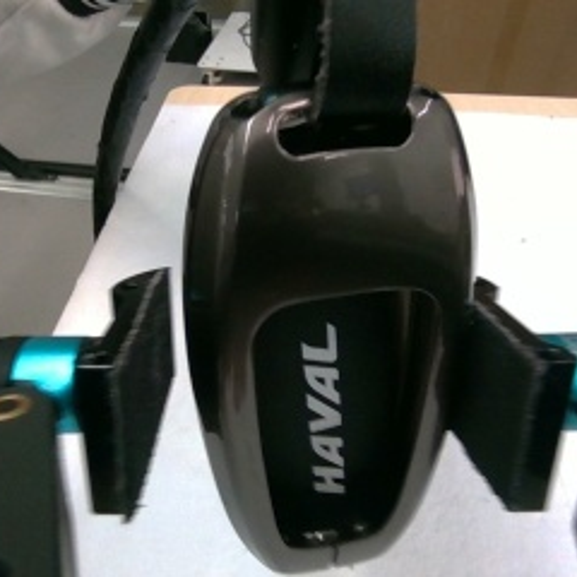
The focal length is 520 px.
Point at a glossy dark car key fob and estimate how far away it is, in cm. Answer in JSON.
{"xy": [330, 265], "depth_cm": 9.2}
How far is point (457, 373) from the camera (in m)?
0.086
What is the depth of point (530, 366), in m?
0.070
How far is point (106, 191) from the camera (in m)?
0.374
